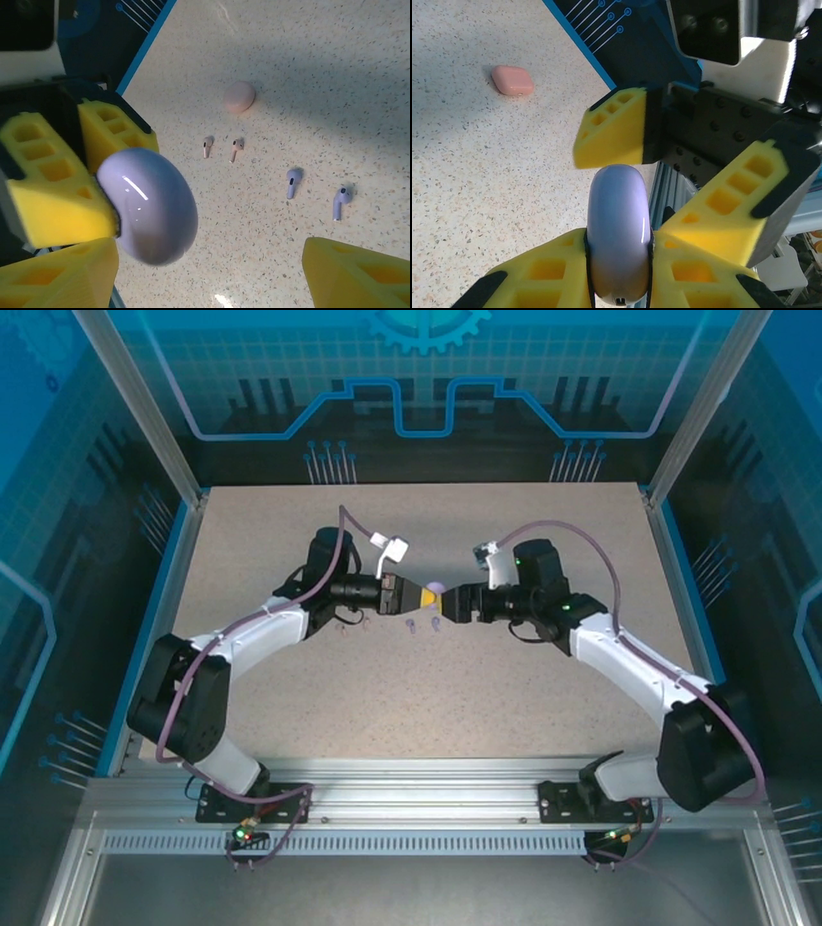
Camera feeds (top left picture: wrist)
physical length of the purple case at column 150, row 205 (mm) ... 46
width of the purple case at column 150, row 205 (mm) ... 28
sensor-to-purple case at column 150, row 205 distance (mm) ... 87
